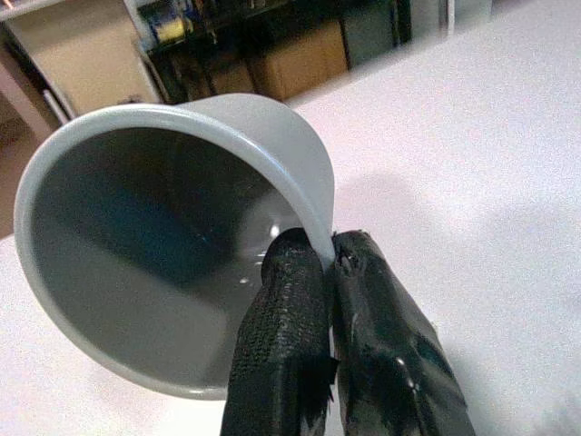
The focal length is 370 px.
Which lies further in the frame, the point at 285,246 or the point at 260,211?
the point at 260,211

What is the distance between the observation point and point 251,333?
6.4 centimetres

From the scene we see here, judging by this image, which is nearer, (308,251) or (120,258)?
(308,251)

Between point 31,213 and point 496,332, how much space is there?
0.204m

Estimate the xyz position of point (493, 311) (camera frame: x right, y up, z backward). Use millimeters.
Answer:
(108, -50, -199)

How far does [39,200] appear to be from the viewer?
8.2 centimetres

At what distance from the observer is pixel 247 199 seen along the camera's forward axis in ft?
0.499

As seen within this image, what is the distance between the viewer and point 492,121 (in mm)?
340

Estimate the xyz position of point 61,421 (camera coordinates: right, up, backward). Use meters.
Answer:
(-0.140, -0.123, -0.221)

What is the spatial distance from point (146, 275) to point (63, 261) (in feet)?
0.120

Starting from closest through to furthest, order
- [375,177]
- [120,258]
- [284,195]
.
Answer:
1. [284,195]
2. [120,258]
3. [375,177]

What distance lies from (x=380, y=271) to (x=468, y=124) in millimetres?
327

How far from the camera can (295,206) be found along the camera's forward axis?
0.078 metres

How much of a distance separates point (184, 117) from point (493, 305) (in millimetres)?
195

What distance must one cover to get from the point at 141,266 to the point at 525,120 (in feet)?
1.120

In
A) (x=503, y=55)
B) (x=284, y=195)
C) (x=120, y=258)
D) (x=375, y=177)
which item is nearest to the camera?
(x=284, y=195)

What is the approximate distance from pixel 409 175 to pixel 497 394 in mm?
186

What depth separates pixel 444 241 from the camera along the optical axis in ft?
0.806

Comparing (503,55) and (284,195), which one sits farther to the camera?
(503,55)

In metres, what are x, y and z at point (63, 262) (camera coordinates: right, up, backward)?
(-0.058, -0.011, -0.092)

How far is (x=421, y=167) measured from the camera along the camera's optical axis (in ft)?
1.038

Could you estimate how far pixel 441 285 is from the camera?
0.722 feet

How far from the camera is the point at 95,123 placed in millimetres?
74
